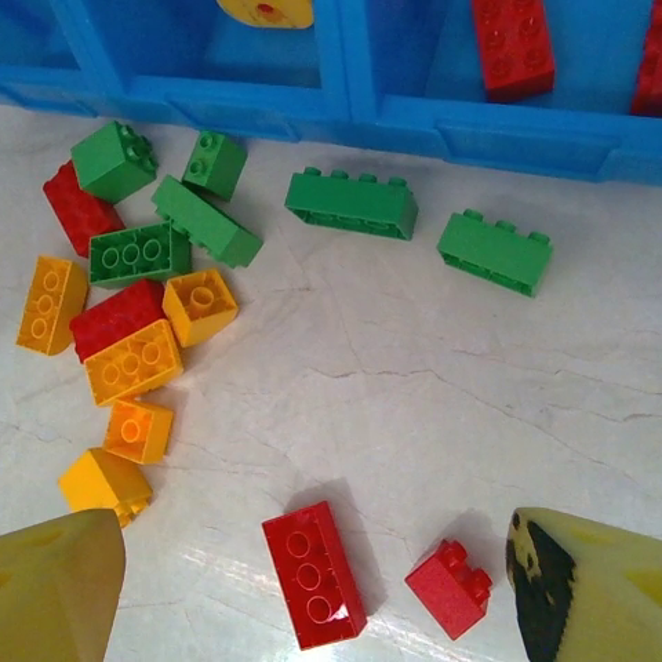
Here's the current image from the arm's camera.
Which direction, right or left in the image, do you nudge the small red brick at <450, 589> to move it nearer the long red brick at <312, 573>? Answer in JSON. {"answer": "left"}
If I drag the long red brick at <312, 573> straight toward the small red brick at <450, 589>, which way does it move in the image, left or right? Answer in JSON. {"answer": "right"}
